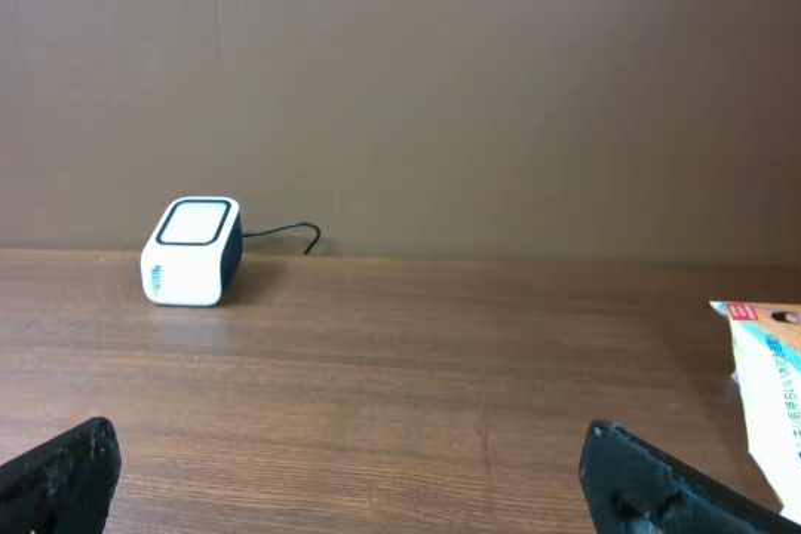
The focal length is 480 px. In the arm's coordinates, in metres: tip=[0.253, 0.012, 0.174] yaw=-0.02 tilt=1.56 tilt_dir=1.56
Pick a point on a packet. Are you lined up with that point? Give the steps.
Packet: at (780, 331)
Spot straight below the gripper: below the picture
Gap right in the picture ~ 0.323 m
Gap up in the picture ~ 0.239 m
Picture right, in the arm's axes = (cos(yaw), sin(yaw)) = (cos(-0.02), sin(-0.02)) = (1.000, -0.020)
Picture up, in the arm's axes = (-sin(yaw), cos(yaw)) = (0.020, 1.000)
Move = gap right * picture right + gap up * picture up = 0.323 * (1.000, -0.020) + 0.239 * (0.020, 1.000) = (0.328, 0.233) m
Goal = tip + move = (0.253, 0.012) + (0.328, 0.233) = (0.581, 0.245) m
Length of the move = sqrt(0.328**2 + 0.233**2) = 0.402 m
Lined up (within 0.02 m)? 0.402 >= 0.02, so no
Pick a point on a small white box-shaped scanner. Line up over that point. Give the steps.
Small white box-shaped scanner: at (192, 257)
Spot straight below the gripper: below the picture
Gap right in the picture ~ -0.171 m
Gap up in the picture ~ 0.387 m
Picture right, in the arm's axes = (cos(yaw), sin(yaw)) = (cos(-0.02), sin(-0.02)) = (1.000, -0.020)
Picture up, in the arm's axes = (-sin(yaw), cos(yaw)) = (0.020, 1.000)
Move = gap right * picture right + gap up * picture up = -0.171 * (1.000, -0.020) + 0.387 * (0.020, 1.000) = (-0.163, 0.390) m
Goal = tip + move = (0.253, 0.012) + (-0.163, 0.390) = (0.090, 0.402) m
Length of the move = sqrt((-0.163)**2 + 0.390**2) = 0.423 m
Lined up already (within 0.02 m)? 0.423 >= 0.02, so no
